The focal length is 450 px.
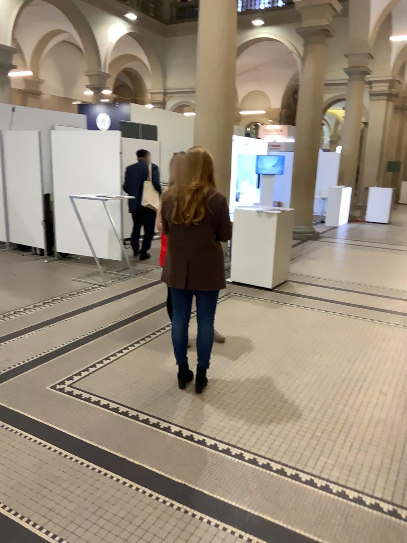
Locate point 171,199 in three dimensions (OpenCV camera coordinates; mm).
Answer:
(-210, -453, 2904)

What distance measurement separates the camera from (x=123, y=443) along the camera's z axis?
2551 mm

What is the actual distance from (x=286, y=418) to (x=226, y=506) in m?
0.89

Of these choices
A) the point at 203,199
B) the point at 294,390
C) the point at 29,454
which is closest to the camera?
the point at 29,454

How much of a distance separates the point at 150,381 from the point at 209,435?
2.43ft

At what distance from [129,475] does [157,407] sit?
0.64m

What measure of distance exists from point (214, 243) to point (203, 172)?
462 mm

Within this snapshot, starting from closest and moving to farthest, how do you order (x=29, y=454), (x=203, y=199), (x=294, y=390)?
(x=29, y=454), (x=203, y=199), (x=294, y=390)

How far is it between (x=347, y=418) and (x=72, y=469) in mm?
1696

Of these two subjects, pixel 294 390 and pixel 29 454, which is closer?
pixel 29 454

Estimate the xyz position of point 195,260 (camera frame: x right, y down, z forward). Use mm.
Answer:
(-60, -58, 2912)

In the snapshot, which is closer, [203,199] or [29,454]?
[29,454]

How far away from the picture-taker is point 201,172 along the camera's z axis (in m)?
2.86

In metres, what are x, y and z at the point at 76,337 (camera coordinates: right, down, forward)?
(-1.14, 0.60, 4.01)

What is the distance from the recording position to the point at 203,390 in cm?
314

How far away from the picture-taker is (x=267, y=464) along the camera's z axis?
242 cm

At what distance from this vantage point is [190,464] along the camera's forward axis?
94.4 inches

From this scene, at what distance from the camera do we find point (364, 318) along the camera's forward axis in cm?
481

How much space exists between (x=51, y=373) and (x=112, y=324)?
1041mm

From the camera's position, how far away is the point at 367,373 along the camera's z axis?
139 inches

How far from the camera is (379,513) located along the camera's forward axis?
2.11 meters

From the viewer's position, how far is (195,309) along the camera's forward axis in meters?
3.07

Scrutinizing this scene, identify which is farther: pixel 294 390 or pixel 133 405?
pixel 294 390
